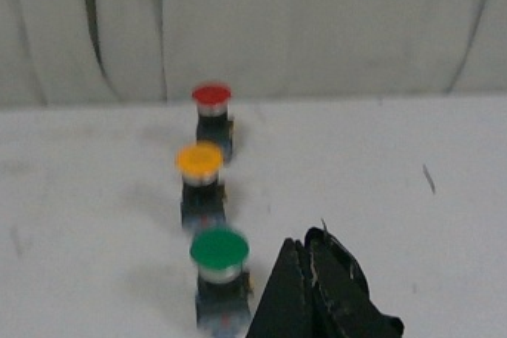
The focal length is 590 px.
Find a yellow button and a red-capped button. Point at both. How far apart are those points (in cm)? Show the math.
Yellow button: at (198, 161), depth ≈ 47.2 cm
Red-capped button: at (209, 95), depth ≈ 57.3 cm
Offset in the image plane ≈ 5.7 cm
Depth offset = 57.3 - 47.2 = 10.1 cm
Distance = √(offset in the image plane² + depth offset²) = √(5.7² + 10.1²) = 11.6 cm
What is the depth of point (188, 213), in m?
0.490
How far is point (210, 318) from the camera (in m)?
0.394
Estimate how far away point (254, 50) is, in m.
0.662
